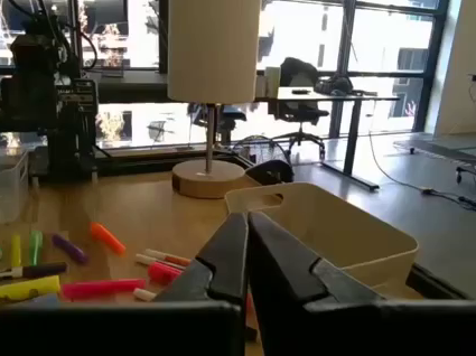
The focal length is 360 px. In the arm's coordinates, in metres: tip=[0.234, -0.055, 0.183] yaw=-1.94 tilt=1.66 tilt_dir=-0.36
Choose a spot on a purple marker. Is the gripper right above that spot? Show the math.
Purple marker: at (63, 243)
Going straight down, the gripper lands: below the picture
Offset right in the picture ≈ -0.207 m
Offset up in the picture ≈ 0.323 m
Picture right, in the arm's axes = (cos(yaw), sin(yaw)) = (cos(-1.94), sin(-1.94)) = (-0.361, -0.933)
Picture up, in the arm's axes = (-sin(yaw), cos(yaw)) = (0.933, -0.361)
Move = offset right * picture right + offset up * picture up = -0.207 * (-0.361, -0.933) + 0.323 * (0.933, -0.361) = (0.376, 0.077) m
Goal = tip + move = (0.234, -0.055) + (0.376, 0.077) = (0.610, 0.022) m
Length of the move = sqrt(0.376^2 + 0.077^2) = 0.384 m
Lined up (within 0.02 m)? 0.384 >= 0.02, so no
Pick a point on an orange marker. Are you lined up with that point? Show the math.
Orange marker: at (100, 232)
Going straight down, the gripper lands: below the picture
Offset right in the picture ≈ -0.168 m
Offset up in the picture ≈ 0.352 m
Picture right, in the arm's axes = (cos(yaw), sin(yaw)) = (cos(-1.94), sin(-1.94)) = (-0.361, -0.933)
Picture up, in the arm's axes = (-sin(yaw), cos(yaw)) = (0.933, -0.361)
Move = offset right * picture right + offset up * picture up = -0.168 * (-0.361, -0.933) + 0.352 * (0.933, -0.361) = (0.389, 0.030) m
Goal = tip + move = (0.234, -0.055) + (0.389, 0.030) = (0.623, -0.025) m
Length of the move = sqrt(0.389^2 + 0.030^2) = 0.390 m
Lined up (within 0.02 m)? 0.390 >= 0.02, so no
